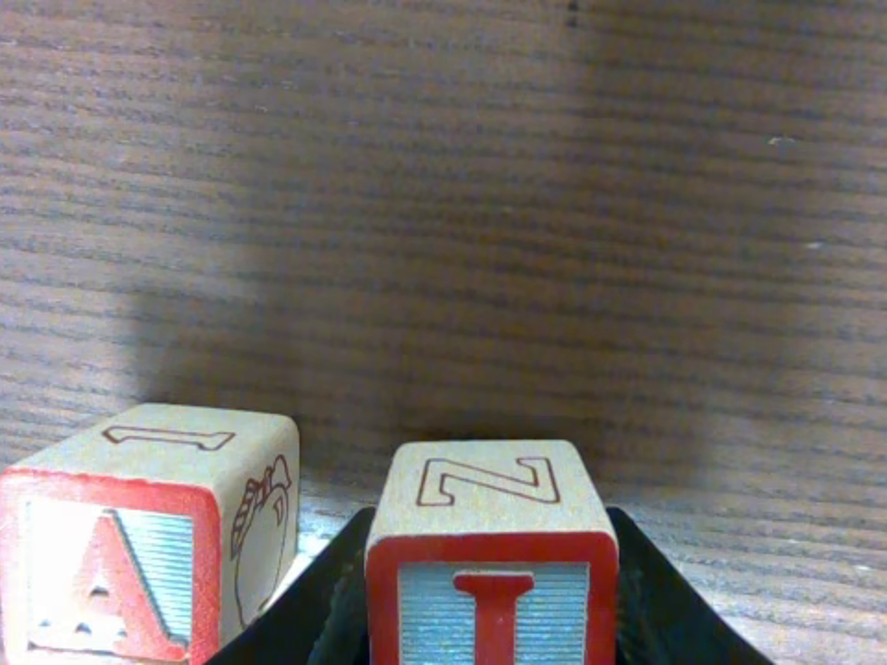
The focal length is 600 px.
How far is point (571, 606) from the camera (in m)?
0.073
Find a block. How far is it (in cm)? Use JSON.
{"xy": [490, 545], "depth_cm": 7.2}
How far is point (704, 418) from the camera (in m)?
0.103
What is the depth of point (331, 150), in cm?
9.7
